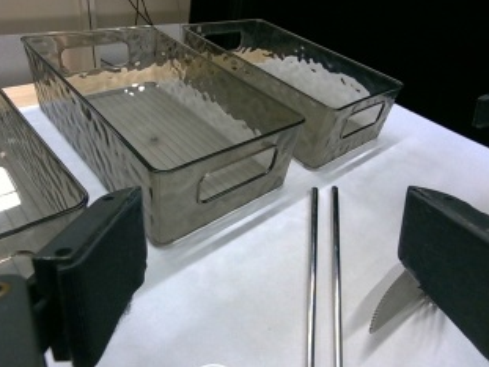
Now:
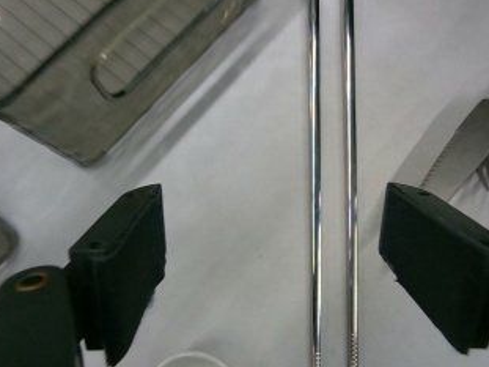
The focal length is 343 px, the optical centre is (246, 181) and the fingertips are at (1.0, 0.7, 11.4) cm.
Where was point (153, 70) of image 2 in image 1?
[224, 196]
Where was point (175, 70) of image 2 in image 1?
[230, 205]
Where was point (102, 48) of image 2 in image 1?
[210, 171]
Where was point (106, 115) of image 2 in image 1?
[190, 212]
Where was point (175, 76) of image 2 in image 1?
[228, 210]
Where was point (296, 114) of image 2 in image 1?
[301, 247]
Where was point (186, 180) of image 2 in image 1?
[223, 269]
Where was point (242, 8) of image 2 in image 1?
[272, 187]
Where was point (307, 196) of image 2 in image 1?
[306, 296]
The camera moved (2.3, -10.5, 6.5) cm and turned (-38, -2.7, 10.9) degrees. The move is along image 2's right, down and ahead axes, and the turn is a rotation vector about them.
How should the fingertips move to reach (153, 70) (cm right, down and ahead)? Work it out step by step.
Same point in image 1: (224, 196)
Lens distortion: small
With the camera's turn undone = (224, 196) rotated by (38, 2.7, -10.9) degrees = (216, -58)
Shift in y = -58 - 70 = -128 px
Pixels from centre = -58 - 181 = -239 px
Depth = (focal length · move down - pixels from centre · move ahead) / shift = (343 · (-10.5) - (-239) · 6.5) / (-128) = (-3601.5 - (-1553.5)) / (-128) = -2048 / (-128) = 16.0 cm
Right of the camera = (x - centre x) · depth / focal length = (153 - 246) · 16.0 / 343 = -4.3 cm
Down from the camera = (y - centre y) · depth / focal length = (70 - 181) · 16.0 / 343 = -5.2 cm
Offset = (right, down, depth) - fingertips = (-4.3, -5.2, 16.0) - (1.0, 0.7, 11.4) = (-5.3, -5.9, 4.6) cm
Between the fingers? no
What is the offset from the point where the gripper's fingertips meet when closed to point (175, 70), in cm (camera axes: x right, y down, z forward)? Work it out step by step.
Same point in image 1: (230, 205)
Lens distortion: small
With the camera's turn undone = (230, 205) rotated by (38, 2.7, -10.9) degrees = (226, -47)
Shift in y = -47 - 70 = -117 px
Pixels from centre = -47 - 181 = -228 px
Depth = (focal length · move down - pixels from centre · move ahead) / shift = (343 · (-10.5) - (-228) · 6.5) / (-117) = (-3601.5 - (-1482)) / (-117) = -2119.5 / (-117) = 18.1 cm
Right of the camera = (x - centre x) · depth / focal length = (175 - 246) · 18.1 / 343 = -3.7 cm
Down from the camera = (y - centre y) · depth / focal length = (70 - 181) · 18.1 / 343 = -5.9 cm
Offset = (right, down, depth) - fingertips = (-3.7, -5.9, 18.1) - (1.0, 0.7, 11.4) = (-4.7, -6.6, 6.7) cm
Between the fingers? no
